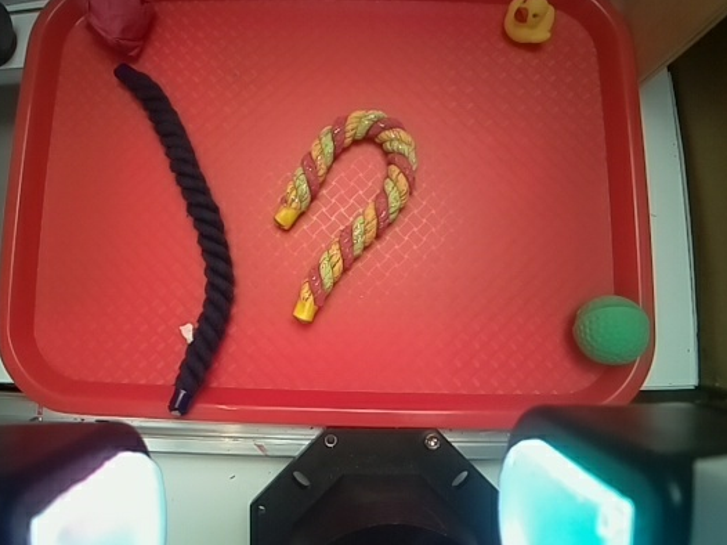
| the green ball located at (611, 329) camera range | 10.4 inches |
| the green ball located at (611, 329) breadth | 1.7 inches |
